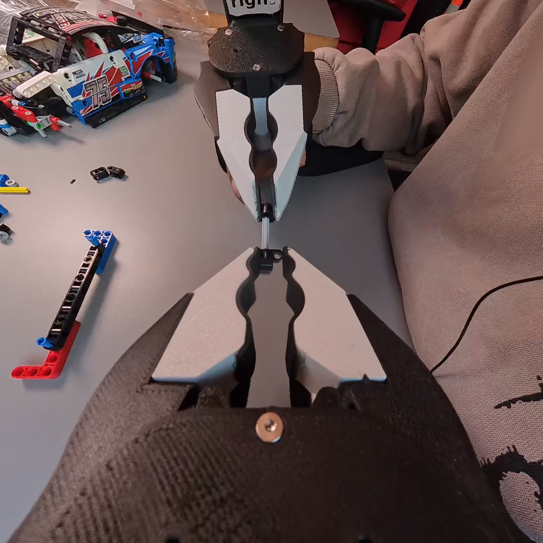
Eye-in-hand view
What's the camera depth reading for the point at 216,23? approx. 17.4 inches
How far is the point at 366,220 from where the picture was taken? approx. 10.5 inches
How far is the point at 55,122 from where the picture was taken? approx. 10.0 inches
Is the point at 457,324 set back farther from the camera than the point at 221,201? no
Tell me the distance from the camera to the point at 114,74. approx. 11.2 inches
